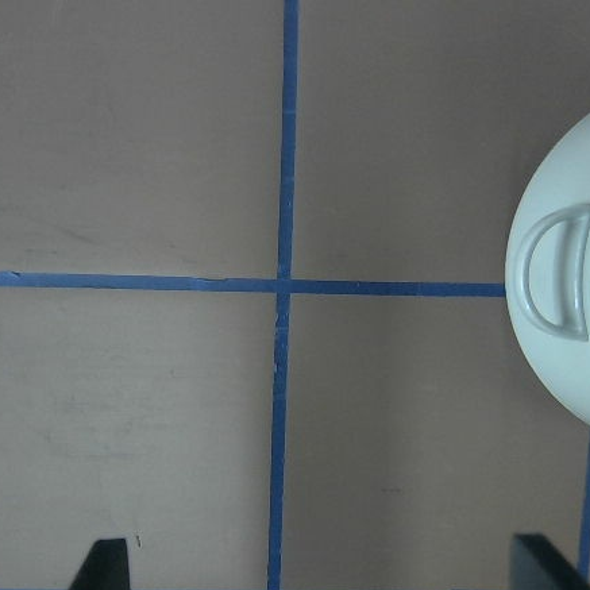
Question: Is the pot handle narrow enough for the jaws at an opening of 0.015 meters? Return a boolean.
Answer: false

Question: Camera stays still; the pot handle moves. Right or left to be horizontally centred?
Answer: left

